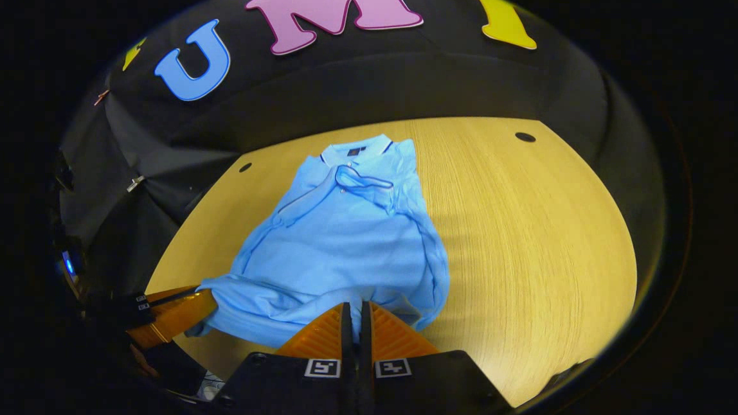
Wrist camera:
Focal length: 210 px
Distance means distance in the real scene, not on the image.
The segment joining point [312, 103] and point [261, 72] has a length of 189 millimetres.
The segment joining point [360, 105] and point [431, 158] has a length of 289 millimetres.
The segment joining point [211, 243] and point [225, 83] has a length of 514 millimetres.
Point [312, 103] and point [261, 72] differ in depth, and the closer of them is point [261, 72].
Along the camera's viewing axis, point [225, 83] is 383 millimetres out.
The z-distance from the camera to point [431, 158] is 376 millimetres.
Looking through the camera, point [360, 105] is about 506 millimetres away.
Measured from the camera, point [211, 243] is 352 millimetres away.
